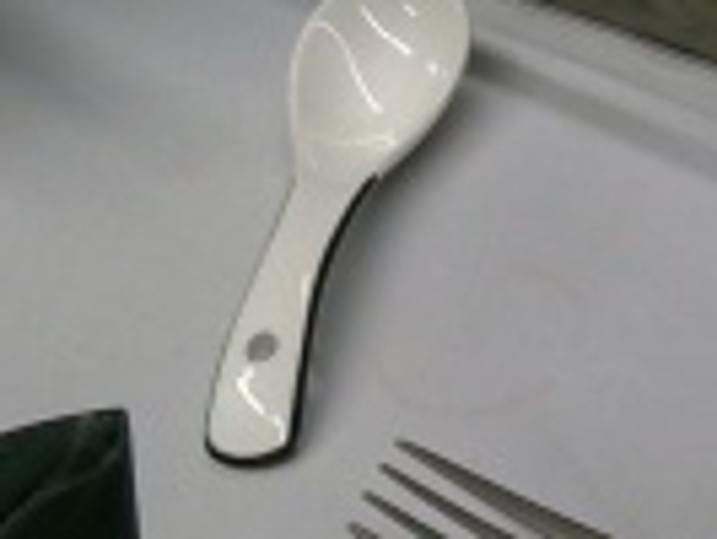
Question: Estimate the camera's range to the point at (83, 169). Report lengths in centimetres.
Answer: 30.1 centimetres

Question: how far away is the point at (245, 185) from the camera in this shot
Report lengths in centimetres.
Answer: 27.5 centimetres

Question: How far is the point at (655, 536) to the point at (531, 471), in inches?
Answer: 1.0 inches

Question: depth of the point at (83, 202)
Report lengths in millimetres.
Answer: 289 millimetres

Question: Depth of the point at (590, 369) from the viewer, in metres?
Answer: 0.200 metres

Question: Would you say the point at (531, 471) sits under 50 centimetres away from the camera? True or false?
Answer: true

